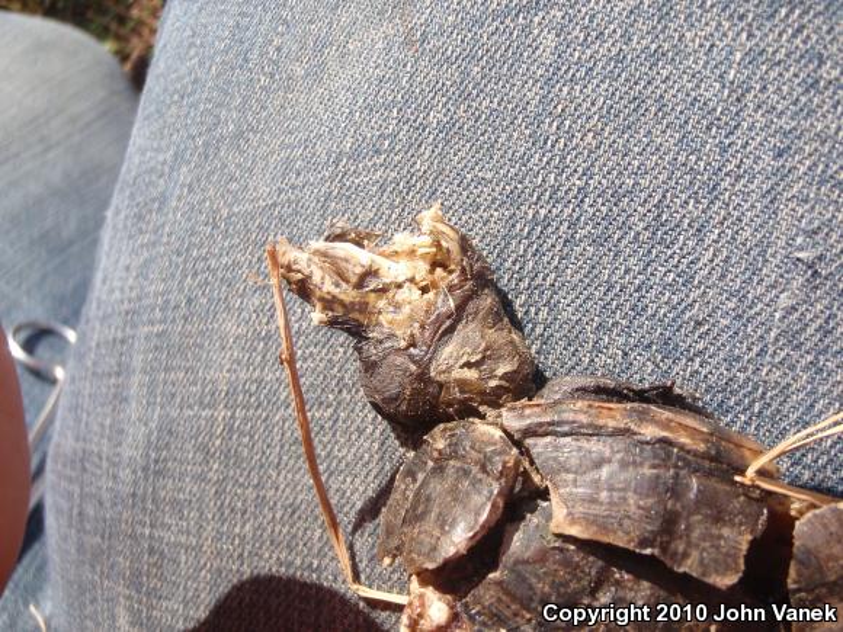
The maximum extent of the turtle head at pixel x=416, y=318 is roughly 1.6 inches.
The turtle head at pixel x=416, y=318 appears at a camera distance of 6.0 inches.
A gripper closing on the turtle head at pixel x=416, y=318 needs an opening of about 1.0 inches.
